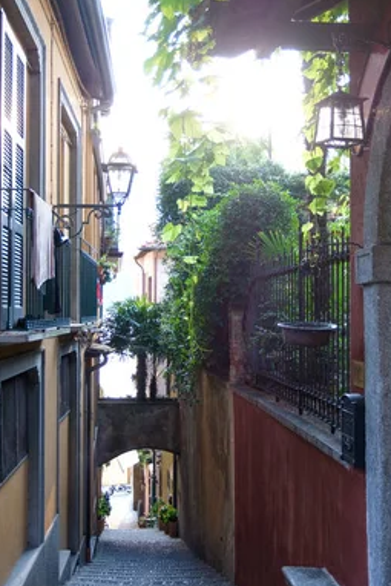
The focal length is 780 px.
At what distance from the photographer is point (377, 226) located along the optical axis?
4.40m

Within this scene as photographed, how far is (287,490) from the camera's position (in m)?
6.48

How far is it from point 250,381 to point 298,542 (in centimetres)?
305

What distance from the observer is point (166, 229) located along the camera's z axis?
628 centimetres

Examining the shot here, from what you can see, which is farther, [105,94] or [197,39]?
[105,94]

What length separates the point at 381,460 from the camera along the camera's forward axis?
4324 millimetres

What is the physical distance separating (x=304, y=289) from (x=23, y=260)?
8.38 feet

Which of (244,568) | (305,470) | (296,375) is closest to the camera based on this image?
(305,470)

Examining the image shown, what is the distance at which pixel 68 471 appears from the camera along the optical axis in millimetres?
10486

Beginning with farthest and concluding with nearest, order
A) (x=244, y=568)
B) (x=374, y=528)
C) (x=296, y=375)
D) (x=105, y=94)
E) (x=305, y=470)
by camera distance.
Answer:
(x=105, y=94) > (x=244, y=568) > (x=296, y=375) > (x=305, y=470) > (x=374, y=528)

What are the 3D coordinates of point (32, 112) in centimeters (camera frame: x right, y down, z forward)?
(-143, -159, 674)

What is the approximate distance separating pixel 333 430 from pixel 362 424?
3.15 ft

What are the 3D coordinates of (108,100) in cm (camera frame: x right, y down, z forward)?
(-131, -289, 1149)

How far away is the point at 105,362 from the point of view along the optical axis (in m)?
14.5

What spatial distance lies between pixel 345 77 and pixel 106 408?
1197 cm

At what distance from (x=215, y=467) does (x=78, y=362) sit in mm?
2356

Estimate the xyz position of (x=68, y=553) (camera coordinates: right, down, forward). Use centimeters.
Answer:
(-153, 310, 955)

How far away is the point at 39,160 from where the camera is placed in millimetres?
6660

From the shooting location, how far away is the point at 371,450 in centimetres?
446

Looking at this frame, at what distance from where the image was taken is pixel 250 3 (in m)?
4.50

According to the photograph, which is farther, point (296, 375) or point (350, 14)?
point (296, 375)

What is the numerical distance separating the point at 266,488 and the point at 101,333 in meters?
9.42

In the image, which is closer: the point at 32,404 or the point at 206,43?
the point at 206,43
